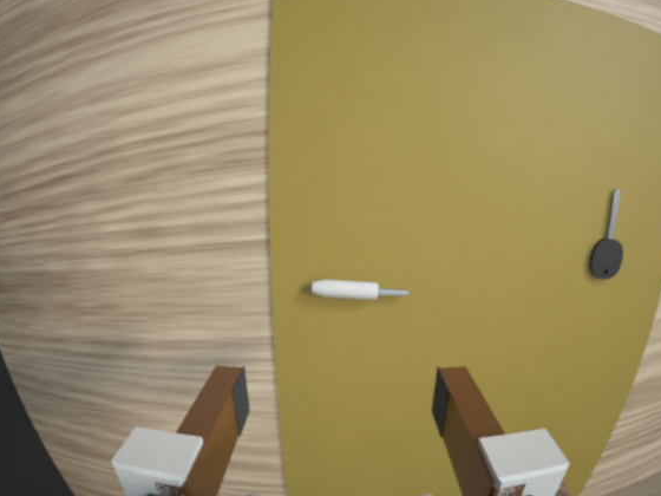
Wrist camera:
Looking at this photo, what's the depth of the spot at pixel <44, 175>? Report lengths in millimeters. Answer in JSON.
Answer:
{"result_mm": 212}
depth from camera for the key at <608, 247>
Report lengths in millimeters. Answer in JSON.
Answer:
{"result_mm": 200}
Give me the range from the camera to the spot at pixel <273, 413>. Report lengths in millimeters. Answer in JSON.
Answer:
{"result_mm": 246}
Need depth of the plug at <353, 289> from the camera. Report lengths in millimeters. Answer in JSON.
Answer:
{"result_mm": 208}
